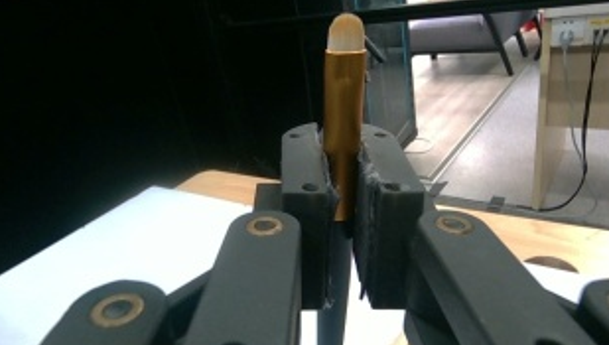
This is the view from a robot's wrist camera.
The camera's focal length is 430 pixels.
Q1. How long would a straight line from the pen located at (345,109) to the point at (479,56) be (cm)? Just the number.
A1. 393

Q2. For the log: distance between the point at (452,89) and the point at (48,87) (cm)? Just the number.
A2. 252

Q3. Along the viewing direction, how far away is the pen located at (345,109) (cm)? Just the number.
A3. 10

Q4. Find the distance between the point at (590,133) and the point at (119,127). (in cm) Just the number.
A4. 207

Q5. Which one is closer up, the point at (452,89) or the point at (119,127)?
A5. point at (119,127)

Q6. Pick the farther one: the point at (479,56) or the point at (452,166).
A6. point at (479,56)

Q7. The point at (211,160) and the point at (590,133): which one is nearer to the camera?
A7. point at (211,160)

